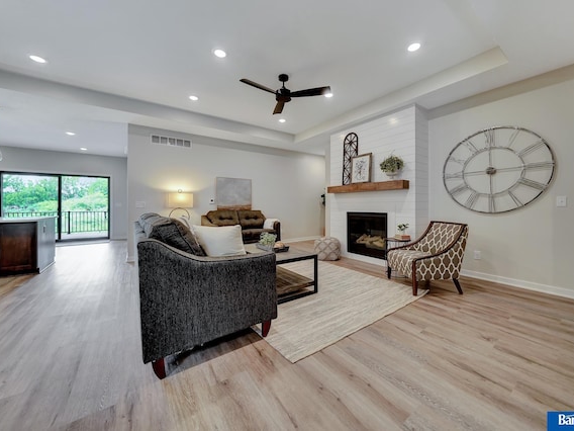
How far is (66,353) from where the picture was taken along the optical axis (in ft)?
6.00

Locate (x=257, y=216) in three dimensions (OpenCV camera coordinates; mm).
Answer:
(-738, 14, 6182)

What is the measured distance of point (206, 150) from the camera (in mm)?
5798

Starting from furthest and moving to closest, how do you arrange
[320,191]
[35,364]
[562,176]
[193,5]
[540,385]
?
[320,191] → [562,176] → [193,5] → [35,364] → [540,385]

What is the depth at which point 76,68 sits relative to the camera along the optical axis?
3368 millimetres

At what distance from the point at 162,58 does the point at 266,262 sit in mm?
2985

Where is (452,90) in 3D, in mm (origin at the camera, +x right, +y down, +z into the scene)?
(2369, -1781, 3299)

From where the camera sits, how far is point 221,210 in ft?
19.2

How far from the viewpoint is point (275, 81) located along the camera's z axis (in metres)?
3.60

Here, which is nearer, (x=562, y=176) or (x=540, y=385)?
(x=540, y=385)

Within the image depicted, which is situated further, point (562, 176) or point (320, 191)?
point (320, 191)

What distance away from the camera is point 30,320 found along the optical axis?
7.72 feet

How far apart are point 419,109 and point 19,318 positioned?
5.63 metres

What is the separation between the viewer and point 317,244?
4747 mm

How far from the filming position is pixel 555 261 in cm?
274

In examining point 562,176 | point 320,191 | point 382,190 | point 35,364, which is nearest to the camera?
point 35,364

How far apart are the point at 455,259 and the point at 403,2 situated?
108 inches

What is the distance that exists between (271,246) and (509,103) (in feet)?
12.3

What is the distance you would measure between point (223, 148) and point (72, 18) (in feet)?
11.8

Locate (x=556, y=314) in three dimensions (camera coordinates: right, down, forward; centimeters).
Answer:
(266, 97, 222)

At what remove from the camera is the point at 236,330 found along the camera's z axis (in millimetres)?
1799

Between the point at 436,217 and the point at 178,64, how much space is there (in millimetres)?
4478
